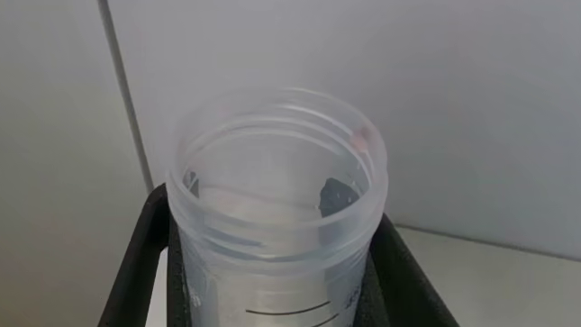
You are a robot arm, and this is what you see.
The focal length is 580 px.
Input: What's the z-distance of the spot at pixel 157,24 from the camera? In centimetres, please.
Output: 30.6
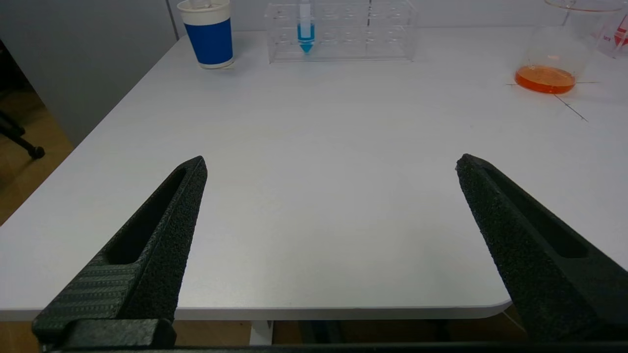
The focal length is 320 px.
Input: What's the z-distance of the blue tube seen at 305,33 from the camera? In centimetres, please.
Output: 52.2
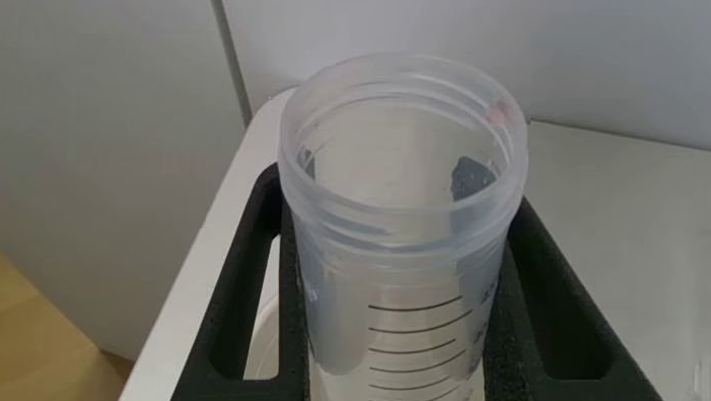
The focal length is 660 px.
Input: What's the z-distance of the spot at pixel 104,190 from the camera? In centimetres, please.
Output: 54.8
